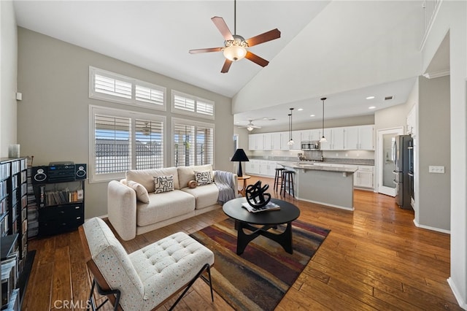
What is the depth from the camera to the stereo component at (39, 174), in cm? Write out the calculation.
Edges: (39, 166), (39, 183)
True span across the view ~ 26.1 cm
Span in pixels = 183 - 166 = 17 px
Focal length ~ 180 px
Distance from the camera = focal length * true span / span in pixels = 180 * 26.1 / 17 = 276.4 cm
